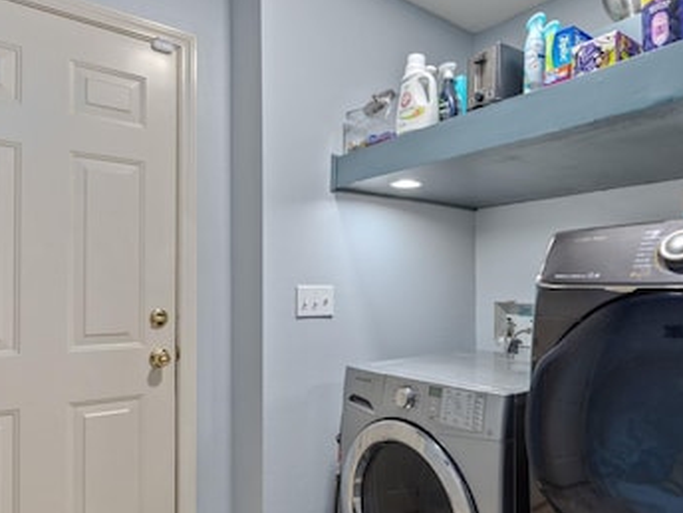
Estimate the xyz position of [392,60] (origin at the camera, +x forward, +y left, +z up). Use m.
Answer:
(2.21, -0.22, 0.81)

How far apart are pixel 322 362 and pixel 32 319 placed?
0.92 meters

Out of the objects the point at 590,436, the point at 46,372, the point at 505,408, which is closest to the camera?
the point at 590,436

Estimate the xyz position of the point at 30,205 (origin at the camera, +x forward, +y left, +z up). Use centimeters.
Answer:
(168, 93, 15)

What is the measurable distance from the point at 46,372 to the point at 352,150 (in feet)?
4.07

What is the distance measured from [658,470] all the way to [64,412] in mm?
1655

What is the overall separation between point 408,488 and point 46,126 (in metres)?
1.55

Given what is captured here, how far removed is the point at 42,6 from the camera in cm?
174

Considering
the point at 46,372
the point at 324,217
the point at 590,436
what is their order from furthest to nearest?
the point at 324,217, the point at 46,372, the point at 590,436

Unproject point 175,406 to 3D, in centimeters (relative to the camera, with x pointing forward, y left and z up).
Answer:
(187, 57, -54)

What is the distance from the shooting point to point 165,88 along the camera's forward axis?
6.34 ft

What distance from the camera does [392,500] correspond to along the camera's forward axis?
1522mm

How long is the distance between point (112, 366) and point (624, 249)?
1.57 metres

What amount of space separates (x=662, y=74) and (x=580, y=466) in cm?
81

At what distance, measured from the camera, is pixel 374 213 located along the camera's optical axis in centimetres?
209

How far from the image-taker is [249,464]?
1858 mm

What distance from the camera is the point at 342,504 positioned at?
1.62 metres

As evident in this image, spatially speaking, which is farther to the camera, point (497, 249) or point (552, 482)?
point (497, 249)

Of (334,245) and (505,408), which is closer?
(505,408)

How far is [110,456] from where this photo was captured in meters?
1.75

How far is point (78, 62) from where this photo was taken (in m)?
1.79

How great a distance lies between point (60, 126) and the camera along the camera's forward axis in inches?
68.5

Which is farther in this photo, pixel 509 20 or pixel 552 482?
pixel 509 20
